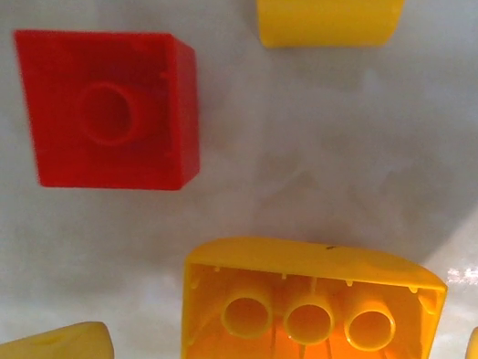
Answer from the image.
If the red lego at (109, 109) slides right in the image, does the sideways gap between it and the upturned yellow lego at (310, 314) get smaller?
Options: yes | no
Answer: yes
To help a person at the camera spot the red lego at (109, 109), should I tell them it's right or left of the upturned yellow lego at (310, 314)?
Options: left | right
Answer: left
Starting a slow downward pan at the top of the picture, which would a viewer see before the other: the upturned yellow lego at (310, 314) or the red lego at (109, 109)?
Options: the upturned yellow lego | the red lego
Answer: the red lego
